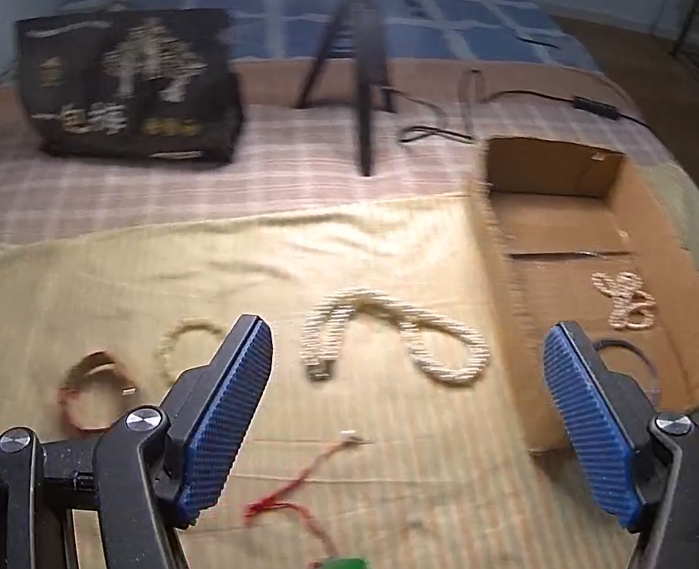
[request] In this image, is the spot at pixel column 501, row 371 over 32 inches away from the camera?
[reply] nope
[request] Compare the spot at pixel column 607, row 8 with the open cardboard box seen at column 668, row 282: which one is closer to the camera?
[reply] open cardboard box seen at column 668, row 282
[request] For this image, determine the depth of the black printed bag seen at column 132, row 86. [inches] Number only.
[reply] 14.8
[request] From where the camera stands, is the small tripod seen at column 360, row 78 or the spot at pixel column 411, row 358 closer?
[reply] spot at pixel column 411, row 358
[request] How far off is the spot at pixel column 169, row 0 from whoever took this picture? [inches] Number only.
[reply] 27.6
